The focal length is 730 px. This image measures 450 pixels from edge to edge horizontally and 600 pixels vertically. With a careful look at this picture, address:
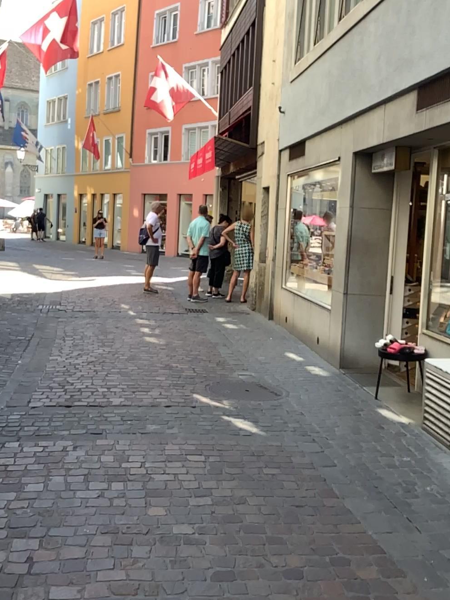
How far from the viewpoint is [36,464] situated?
4.18m

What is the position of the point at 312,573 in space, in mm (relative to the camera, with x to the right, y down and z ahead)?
(363, 1122, 3029)

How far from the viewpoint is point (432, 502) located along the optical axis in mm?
3916

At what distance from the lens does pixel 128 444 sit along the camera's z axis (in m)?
4.62

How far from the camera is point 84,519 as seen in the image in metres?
3.47

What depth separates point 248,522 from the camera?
353 cm

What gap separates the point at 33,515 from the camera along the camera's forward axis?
349cm

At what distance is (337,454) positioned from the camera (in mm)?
4683

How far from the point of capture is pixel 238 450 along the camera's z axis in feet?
15.2

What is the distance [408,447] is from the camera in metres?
4.89
